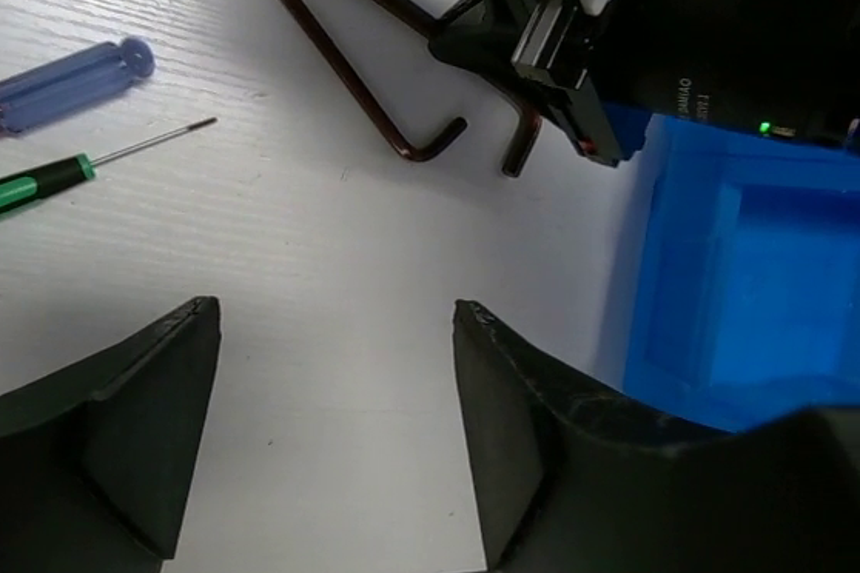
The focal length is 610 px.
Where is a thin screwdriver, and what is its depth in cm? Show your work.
Location: (53, 91)
Endpoints: (1, 82), (20, 132)
Span in the image = sqrt((20 - 1)**2 + (132 - 82)**2) = 53 px
True span ~ 1.8 cm
Distance from the camera = focal length * true span / span in the image = 610 * 1.8 / 53 = 20.7 cm
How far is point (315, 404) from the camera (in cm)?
27.9
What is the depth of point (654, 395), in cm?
31.6
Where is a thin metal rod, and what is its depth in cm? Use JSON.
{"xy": [193, 127], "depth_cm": 23.7}
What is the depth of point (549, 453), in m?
0.072
